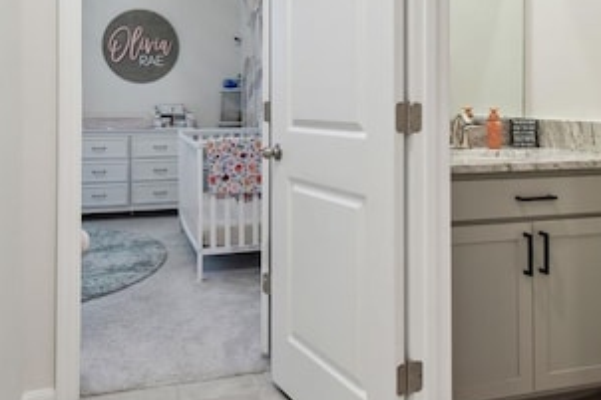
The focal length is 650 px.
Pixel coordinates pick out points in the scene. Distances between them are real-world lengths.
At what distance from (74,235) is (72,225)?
37 millimetres

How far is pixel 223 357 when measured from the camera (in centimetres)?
290

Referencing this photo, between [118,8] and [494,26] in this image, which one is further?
[118,8]

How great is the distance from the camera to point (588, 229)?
227 centimetres

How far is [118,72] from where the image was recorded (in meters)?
6.38

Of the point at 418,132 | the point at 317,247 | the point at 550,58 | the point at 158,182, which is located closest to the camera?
the point at 418,132

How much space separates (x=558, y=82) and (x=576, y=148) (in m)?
0.29

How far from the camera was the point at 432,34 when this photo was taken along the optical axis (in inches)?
67.7

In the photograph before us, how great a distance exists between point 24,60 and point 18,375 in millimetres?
1052

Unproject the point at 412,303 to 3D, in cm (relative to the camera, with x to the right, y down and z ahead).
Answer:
(31, 28, 183)

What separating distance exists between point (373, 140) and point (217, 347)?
1.56m

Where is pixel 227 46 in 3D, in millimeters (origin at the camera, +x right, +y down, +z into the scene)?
(-756, -1612, 6659)

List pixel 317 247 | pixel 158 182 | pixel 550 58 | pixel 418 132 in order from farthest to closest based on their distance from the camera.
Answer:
pixel 158 182 > pixel 550 58 > pixel 317 247 > pixel 418 132

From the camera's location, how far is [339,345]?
6.88ft

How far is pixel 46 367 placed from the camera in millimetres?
2444

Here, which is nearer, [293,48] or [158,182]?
[293,48]

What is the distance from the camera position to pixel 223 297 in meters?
3.72

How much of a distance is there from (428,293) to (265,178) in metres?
1.09

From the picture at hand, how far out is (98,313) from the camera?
11.4ft

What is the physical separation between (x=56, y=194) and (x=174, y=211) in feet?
13.0

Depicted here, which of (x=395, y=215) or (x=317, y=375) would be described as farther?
(x=317, y=375)

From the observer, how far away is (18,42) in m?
2.14

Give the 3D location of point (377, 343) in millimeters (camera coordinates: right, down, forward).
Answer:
(218, 393, 1880)
